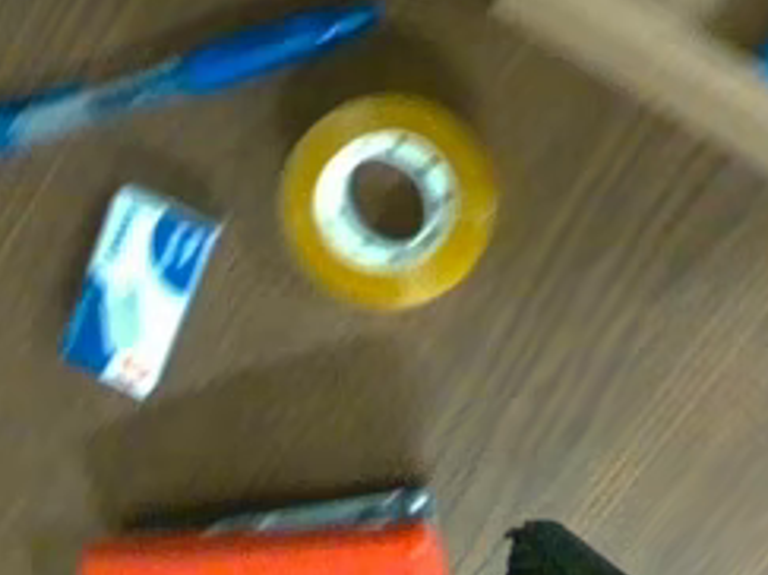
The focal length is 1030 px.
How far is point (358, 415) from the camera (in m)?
0.299
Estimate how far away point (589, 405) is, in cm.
28.5
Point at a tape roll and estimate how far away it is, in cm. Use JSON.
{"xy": [384, 270], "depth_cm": 27.3}
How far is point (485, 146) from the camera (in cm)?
28.2
